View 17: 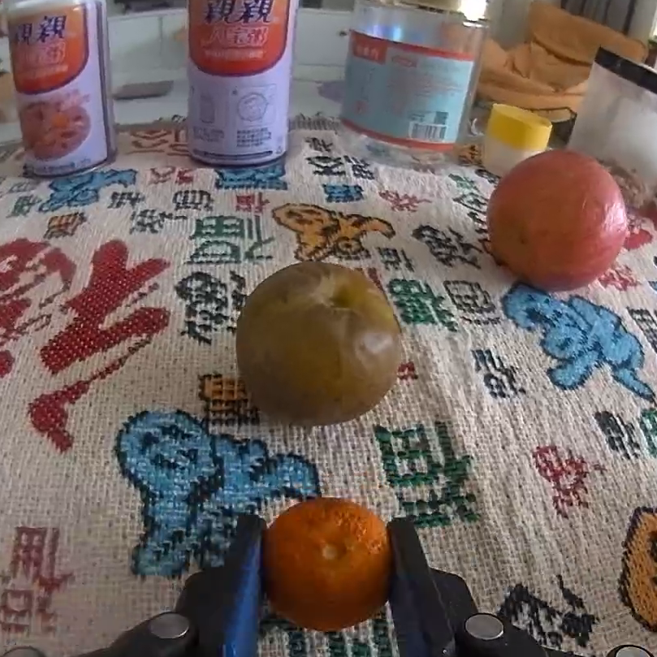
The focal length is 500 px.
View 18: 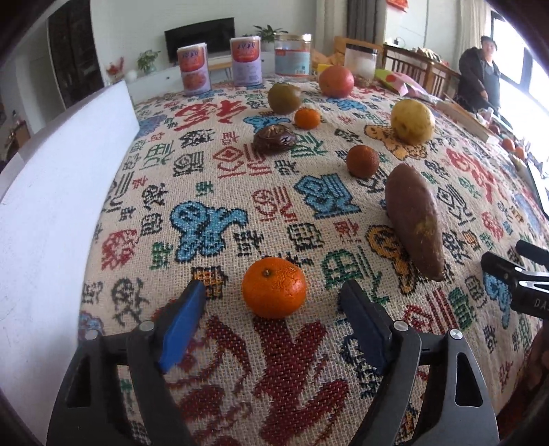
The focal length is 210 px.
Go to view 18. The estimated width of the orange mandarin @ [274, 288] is 3 centimeters.
